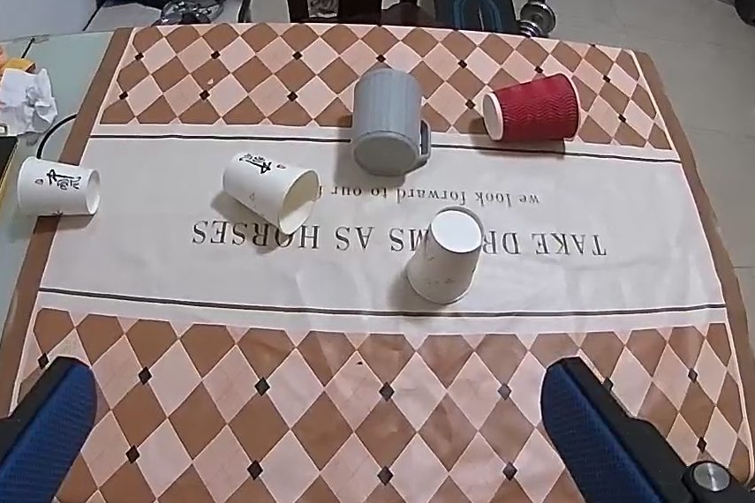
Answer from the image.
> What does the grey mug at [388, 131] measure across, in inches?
About 3.3 inches
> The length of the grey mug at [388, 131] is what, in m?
About 0.130 meters
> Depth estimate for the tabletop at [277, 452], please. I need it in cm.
About 46.2 centimeters
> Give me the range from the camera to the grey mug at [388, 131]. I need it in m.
About 0.577 meters
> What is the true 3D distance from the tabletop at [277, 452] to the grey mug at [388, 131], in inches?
About 13.6 inches
